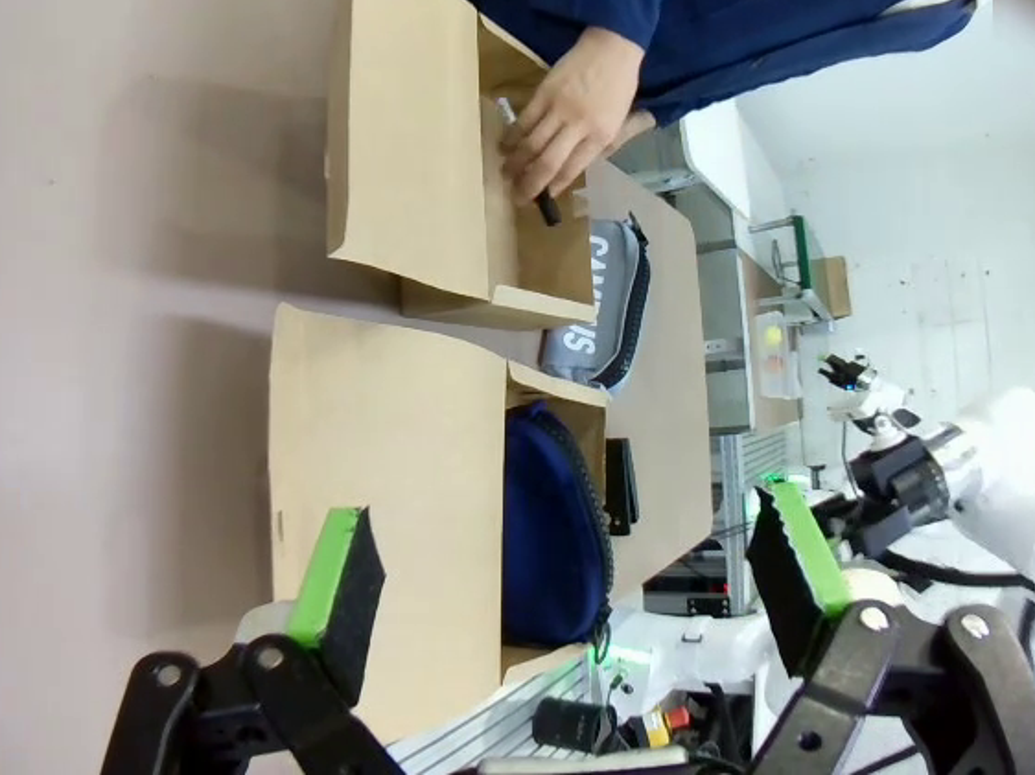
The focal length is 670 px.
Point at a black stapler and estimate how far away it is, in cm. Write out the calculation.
Position in the image: (621, 485)
Edge pixels: (621, 439), (621, 534)
Apparent size = 534 - 439 = 95 px
Actual size ≈ 12.0 cm
Depth = focal length × actual size / apparent size = 670 × 12.0 / 95 = 84.6 cm
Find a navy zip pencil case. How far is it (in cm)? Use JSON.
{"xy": [551, 529], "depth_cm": 55.4}
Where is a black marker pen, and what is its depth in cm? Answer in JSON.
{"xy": [546, 210], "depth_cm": 62.7}
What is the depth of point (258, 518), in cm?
38.4
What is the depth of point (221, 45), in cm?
38.0
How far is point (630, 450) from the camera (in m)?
0.88
